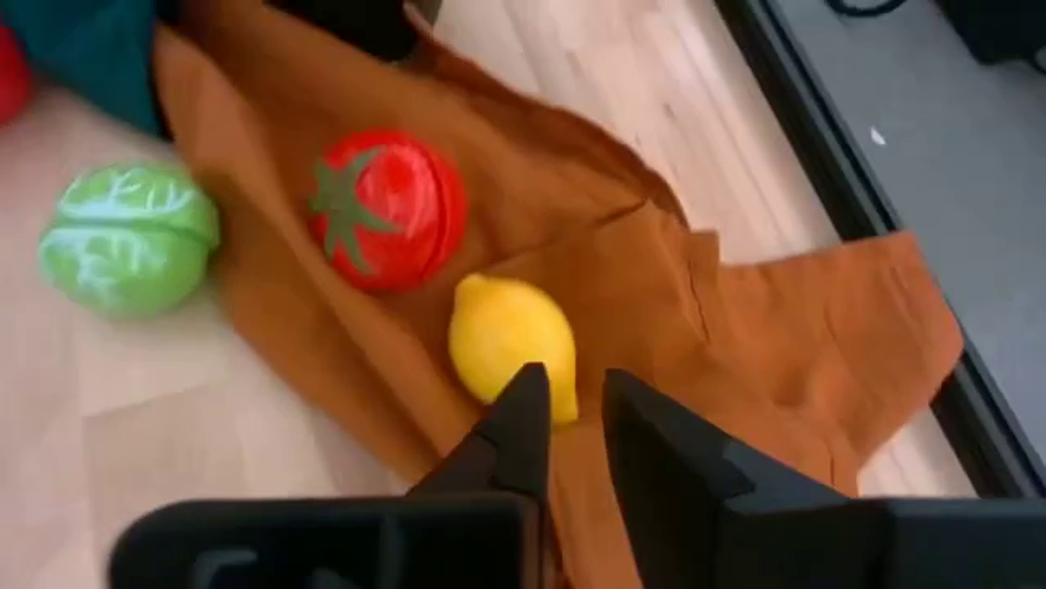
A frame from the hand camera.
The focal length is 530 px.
Q1. Estimate the tomato's real width, not how big it looks in the image. In cm, please. Format: JSON
A1. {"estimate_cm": 5.3}

Q2. I want to know how far the green cabbage is from the camera. In cm, please. Format: JSON
A2. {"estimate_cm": 16.4}

Q3. What is the true 3D distance from the orange cloth at column 768, row 328 to the lemon at column 510, row 334? In cm, please. Format: JSON
A3. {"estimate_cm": 13.2}

